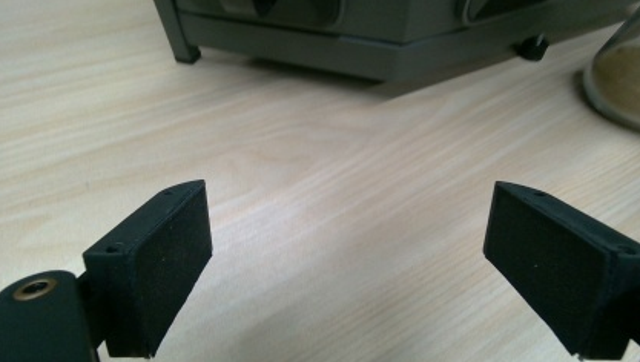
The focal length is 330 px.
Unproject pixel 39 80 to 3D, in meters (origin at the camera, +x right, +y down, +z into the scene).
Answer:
(-0.154, -0.055, 0.182)

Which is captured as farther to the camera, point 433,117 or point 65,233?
point 433,117

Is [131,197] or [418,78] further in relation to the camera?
[418,78]

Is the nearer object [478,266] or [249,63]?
[478,266]

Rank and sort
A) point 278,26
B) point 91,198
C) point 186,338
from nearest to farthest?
point 186,338 < point 91,198 < point 278,26

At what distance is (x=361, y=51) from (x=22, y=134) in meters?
0.167

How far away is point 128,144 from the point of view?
0.155m

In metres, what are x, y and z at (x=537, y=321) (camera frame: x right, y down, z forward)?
(0.075, 0.048, 0.113)

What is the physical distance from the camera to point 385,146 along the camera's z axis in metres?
0.162

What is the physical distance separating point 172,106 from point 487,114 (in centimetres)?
16.9

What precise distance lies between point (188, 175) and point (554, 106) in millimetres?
201

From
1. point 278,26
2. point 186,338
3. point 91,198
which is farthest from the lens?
point 278,26

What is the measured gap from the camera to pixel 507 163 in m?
0.159

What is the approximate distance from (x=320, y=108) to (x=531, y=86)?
0.131 meters

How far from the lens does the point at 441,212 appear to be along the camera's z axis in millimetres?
140

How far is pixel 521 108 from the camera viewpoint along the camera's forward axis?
0.187m

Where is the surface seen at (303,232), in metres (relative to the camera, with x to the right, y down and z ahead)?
(-0.007, 0.020, 0.131)

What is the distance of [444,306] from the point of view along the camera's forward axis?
4.53 inches

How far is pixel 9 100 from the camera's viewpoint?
170mm

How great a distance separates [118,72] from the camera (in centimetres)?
18.9

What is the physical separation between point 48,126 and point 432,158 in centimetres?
18.6

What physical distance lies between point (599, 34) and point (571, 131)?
0.131 meters

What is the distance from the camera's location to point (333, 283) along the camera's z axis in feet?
0.389
